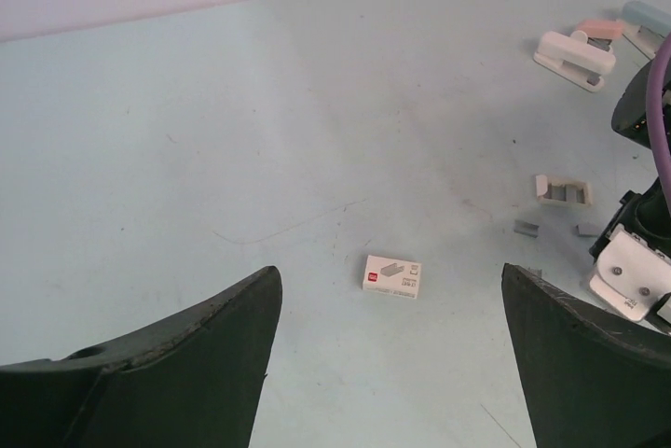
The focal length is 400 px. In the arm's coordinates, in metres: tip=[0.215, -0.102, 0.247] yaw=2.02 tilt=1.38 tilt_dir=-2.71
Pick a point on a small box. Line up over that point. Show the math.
Small box: at (391, 277)
Where the gripper would land: (377, 373)
Offset right in the image ≈ 0.013 m
Offset up in the image ≈ 0.086 m
Image right, in the arm's axes = (cos(yaw), sin(yaw)) = (cos(2.02), sin(2.02)) = (-0.434, 0.901)
Image up, in the arm's axes = (-sin(yaw), cos(yaw)) = (-0.901, -0.434)
Move = offset right × image right + offset up × image up = 0.013 × (-0.434, 0.901) + 0.086 × (-0.901, -0.434) = (-0.083, -0.026) m
Goal = tip + move = (0.215, -0.102) + (-0.083, -0.026) = (0.132, -0.128) m
Length of the move = √((-0.083)² + (-0.026)²) = 0.087 m
Lined up to begin with (within 0.02 m)? 0.087 ≥ 0.02, so no
